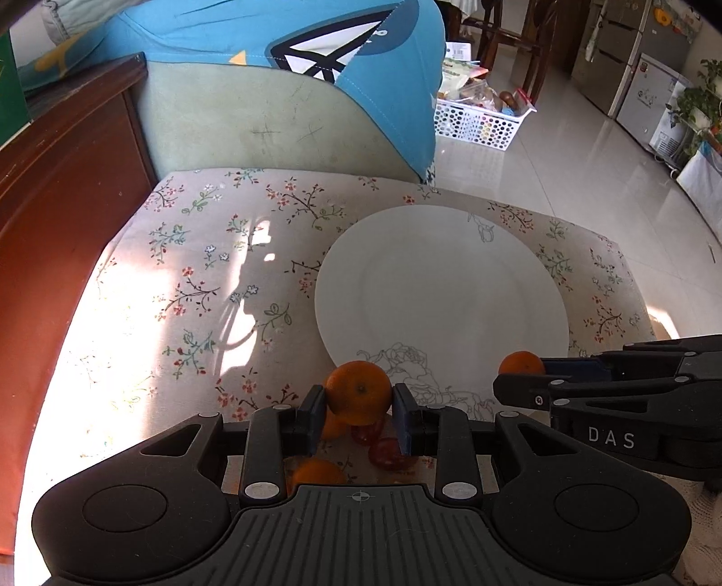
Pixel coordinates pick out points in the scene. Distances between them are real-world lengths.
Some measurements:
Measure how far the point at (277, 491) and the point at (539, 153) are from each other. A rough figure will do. 150 cm
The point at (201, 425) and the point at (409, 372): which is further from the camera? the point at (409, 372)
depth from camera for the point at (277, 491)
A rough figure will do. 6 cm
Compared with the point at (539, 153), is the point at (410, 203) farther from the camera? no
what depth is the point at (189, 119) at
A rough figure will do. 28 cm
